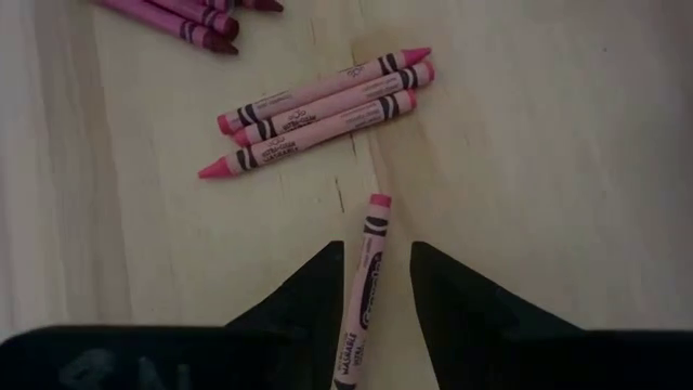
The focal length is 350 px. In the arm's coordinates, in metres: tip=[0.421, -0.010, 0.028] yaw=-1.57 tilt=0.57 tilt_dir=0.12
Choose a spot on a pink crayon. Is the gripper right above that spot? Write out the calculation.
Pink crayon: pixel (368, 272)
Spot straight below the gripper: (380, 262)
Error right in the picture ≈ -0.005 m
Error up in the picture ≈ -0.004 m
Picture right, in the arm's axes = (cos(yaw), sin(yaw)) = (cos(-1.57), sin(-1.57)) = (0.001, -1.000)
Picture up, in the arm's axes = (-sin(yaw), cos(yaw)) = (1.000, 0.001)
Move = error right * picture right + error up * picture up = -0.005 * (0.001, -1.000) + (-0.004) * (1.000, 0.001) = (-0.004, 0.005) m
New position = tip + move = (0.421, -0.010) + (-0.004, 0.005) = (0.417, -0.005) m
Length of the move = sqrt((-0.004)^2 + 0.005^2) = 0.006 m
Lined up (within 0.02 m)? 0.006 < 0.02, so yes
